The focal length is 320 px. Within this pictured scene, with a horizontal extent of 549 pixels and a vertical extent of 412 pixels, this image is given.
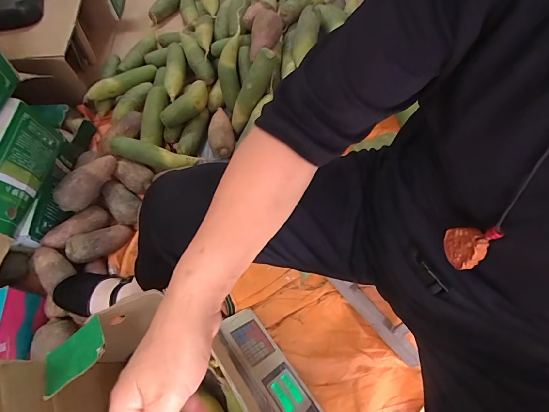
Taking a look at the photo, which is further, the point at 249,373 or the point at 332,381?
the point at 332,381

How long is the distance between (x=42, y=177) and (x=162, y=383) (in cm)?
69.4

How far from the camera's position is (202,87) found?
2.948ft

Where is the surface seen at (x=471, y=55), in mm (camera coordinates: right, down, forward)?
(126, -96, 204)

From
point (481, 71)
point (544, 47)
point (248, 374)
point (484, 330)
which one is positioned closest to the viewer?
point (544, 47)

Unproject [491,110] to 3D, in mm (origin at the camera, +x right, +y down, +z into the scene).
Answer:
(138, -61, 203)

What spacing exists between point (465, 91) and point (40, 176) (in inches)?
31.66

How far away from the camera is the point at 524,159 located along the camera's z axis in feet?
0.644

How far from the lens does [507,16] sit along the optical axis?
0.177 meters

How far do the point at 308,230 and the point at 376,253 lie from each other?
3.62 inches

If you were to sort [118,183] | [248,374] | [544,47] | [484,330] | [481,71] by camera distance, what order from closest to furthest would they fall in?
[544,47]
[481,71]
[484,330]
[248,374]
[118,183]

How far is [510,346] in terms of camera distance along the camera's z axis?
0.314 meters

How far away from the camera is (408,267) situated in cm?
35.1

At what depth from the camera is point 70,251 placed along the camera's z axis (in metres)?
0.694

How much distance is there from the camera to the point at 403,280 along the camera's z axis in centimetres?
36.2

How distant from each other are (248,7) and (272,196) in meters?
0.832

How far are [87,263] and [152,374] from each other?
0.628 meters

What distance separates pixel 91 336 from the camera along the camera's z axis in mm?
344

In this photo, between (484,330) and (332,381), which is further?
(332,381)

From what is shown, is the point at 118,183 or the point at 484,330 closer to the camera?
the point at 484,330

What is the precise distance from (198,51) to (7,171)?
0.581m

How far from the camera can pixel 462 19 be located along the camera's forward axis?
19.1 centimetres

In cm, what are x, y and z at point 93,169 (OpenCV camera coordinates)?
(-43.5, -8.8, 76.9)
